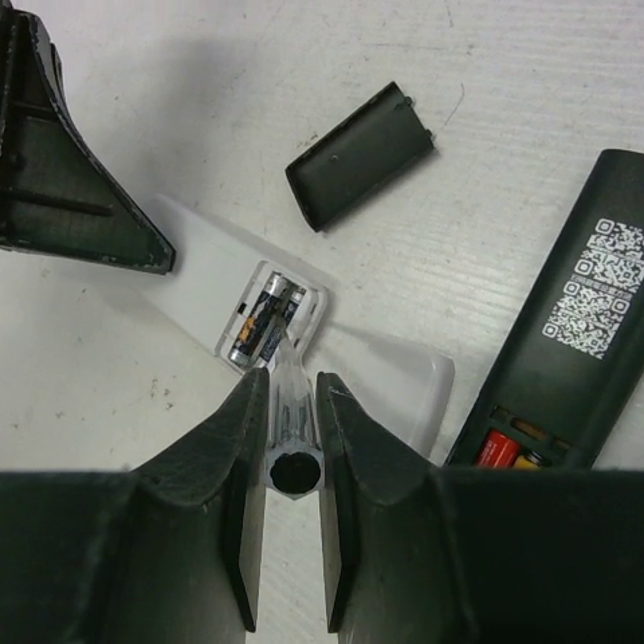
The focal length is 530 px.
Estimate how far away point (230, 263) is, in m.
0.246
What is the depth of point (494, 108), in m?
0.204
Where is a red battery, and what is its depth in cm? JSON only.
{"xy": [499, 452], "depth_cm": 16.9}
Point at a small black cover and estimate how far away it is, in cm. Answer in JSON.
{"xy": [383, 137], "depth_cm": 22.5}
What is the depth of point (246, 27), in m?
0.295
